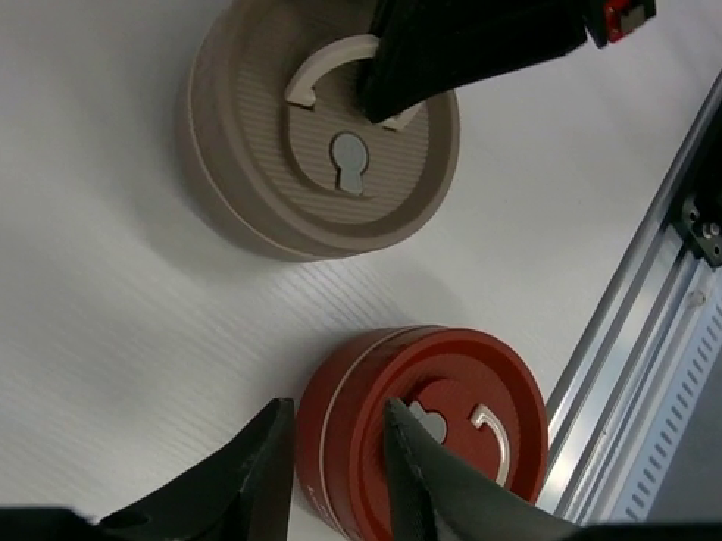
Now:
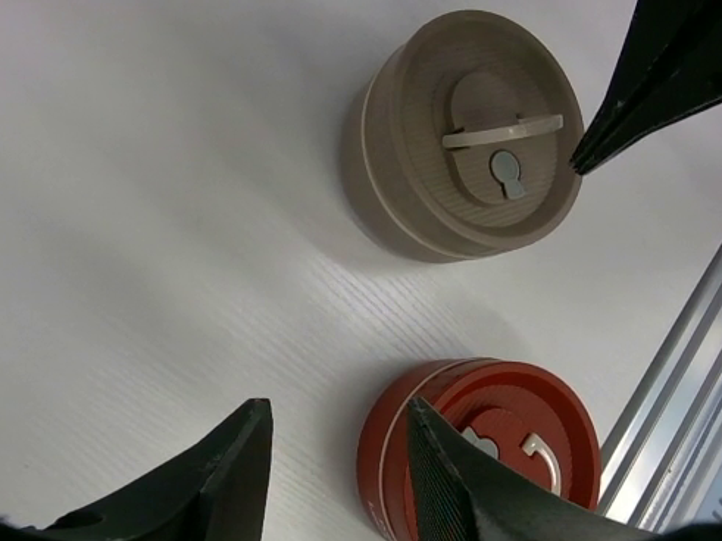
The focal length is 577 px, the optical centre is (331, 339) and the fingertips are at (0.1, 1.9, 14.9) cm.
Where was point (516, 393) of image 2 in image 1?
[463, 362]
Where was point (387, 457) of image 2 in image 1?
[328, 438]
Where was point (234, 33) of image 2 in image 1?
out of view
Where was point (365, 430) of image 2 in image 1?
[301, 408]
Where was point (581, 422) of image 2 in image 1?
[528, 389]
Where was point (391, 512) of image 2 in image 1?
[334, 497]
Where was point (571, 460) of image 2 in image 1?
[518, 430]
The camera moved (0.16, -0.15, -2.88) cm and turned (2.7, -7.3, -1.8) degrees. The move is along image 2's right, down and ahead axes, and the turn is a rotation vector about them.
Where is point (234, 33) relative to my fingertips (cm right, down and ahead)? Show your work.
Same point in image 1: out of view, so can't triangulate
Depth by eye ≈ 29.1 cm
Right of the camera ≈ -4.9 cm
Down from the camera ≈ -15.6 cm
From the fingertips = (right, down, depth) - fingertips = (-4.9, -15.6, 29.1) - (0.1, 1.9, 14.9) = (-5.0, -17.5, 14.2) cm
Between the fingers? no
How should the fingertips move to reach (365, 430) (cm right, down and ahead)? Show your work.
Same point in image 1: (301, 408)
Lens distortion: small
Corrected for the turn = (301, 408) rotated by (-2.7, 7.3, 1.8) degrees = (372, 436)
Shift in x = 372 - 365 = 7 px, too small to triangulate
Depth by eye ≈ 30.5 cm
Right of the camera = (x - centre x) · depth / focal length = (365 - 331) · 30.5 / 577 = 1.8 cm
Down from the camera = (y - centre y) · depth / focal length = (430 - 339) · 30.5 / 577 = 4.8 cm
From the fingertips = (right, down, depth) - fingertips = (1.8, 4.8, 30.5) - (0.1, 1.9, 14.9) = (1.7, 2.9, 15.6) cm
Between the fingers? no
